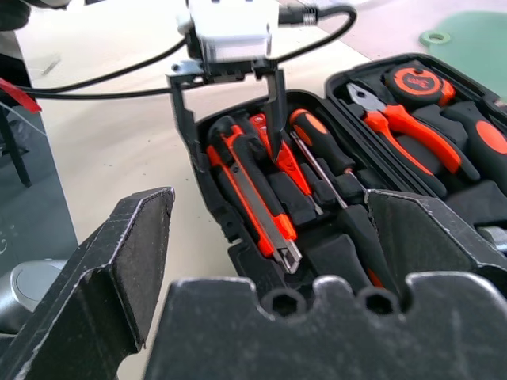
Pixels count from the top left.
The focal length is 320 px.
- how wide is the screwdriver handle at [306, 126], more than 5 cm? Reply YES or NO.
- NO
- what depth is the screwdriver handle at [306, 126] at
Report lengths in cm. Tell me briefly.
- Roughly 29.4 cm from the viewpoint.
